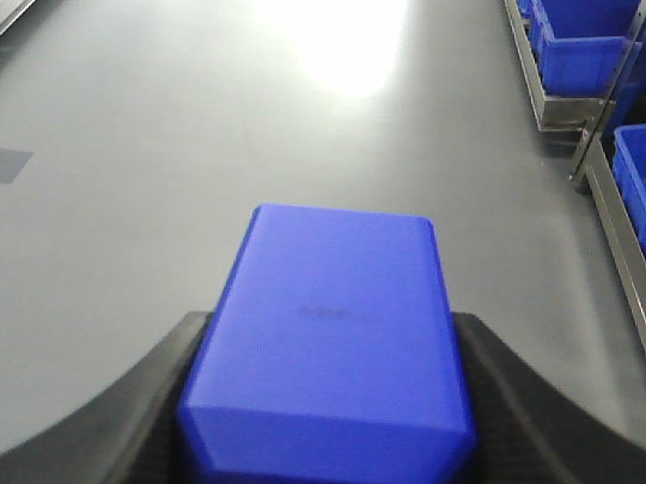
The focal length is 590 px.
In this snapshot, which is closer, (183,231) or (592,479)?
(592,479)

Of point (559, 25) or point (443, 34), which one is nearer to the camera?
point (559, 25)

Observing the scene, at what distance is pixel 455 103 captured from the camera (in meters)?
1.961

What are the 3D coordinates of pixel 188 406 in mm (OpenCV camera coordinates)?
(-20, 24, 90)

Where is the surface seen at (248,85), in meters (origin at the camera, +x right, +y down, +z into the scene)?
(-0.254, -0.533, 1.989)

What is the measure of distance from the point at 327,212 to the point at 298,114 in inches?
70.32

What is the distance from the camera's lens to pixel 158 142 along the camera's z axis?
1.747 meters

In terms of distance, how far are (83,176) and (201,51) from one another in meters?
0.740

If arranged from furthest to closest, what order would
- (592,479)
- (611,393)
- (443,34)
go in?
(443,34)
(611,393)
(592,479)

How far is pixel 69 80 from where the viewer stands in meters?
1.956

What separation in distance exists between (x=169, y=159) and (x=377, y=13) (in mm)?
1195

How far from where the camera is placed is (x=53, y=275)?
1.392 metres

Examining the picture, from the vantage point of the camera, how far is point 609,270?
146.7cm

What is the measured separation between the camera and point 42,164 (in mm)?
1657

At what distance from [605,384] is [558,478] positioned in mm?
1333

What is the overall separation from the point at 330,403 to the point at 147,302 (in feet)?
4.335

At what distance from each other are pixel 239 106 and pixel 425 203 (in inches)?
27.65

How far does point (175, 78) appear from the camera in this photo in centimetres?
199.7

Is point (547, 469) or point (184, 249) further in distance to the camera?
point (184, 249)

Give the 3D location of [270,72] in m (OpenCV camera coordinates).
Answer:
(-0.182, -0.596, 2.049)

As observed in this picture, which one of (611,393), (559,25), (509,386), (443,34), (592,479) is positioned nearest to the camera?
(592,479)

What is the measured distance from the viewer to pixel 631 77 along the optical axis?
1435mm

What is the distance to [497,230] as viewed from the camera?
1553 mm
